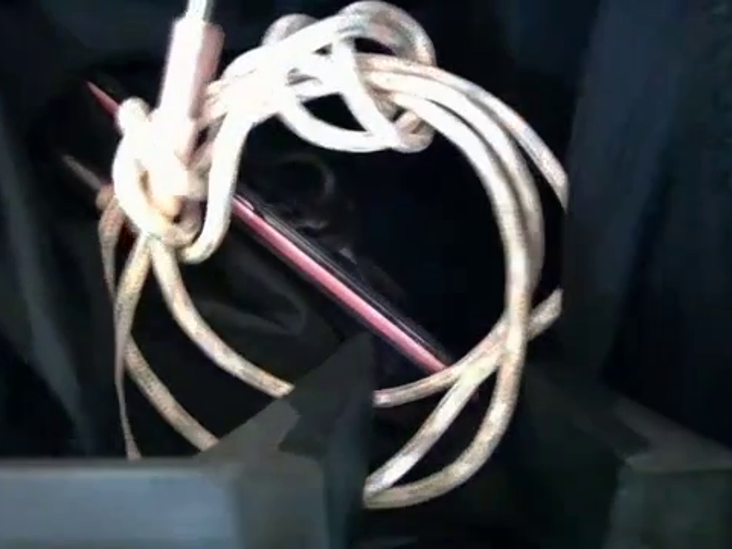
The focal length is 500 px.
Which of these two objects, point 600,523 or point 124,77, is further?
point 124,77

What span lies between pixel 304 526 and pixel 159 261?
0.254ft

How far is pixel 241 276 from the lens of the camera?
0.120 meters

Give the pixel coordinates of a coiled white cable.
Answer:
(516,229)

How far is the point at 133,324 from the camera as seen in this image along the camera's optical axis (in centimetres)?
12.3

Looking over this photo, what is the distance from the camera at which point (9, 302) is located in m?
0.113

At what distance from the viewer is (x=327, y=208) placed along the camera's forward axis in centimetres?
11.7

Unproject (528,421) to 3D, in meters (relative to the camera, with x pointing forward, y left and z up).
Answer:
(0.086, -0.029, -0.026)

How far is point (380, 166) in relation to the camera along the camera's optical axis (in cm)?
11.4

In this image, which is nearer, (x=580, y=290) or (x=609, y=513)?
(x=609, y=513)

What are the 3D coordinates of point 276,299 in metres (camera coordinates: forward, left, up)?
(0.120, 0.021, -0.006)

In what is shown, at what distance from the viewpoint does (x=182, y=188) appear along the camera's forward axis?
0.103 metres

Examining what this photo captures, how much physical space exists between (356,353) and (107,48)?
8.9 cm

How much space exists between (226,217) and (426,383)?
5.5 centimetres

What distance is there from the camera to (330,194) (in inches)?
4.60

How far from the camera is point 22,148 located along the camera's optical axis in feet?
0.381
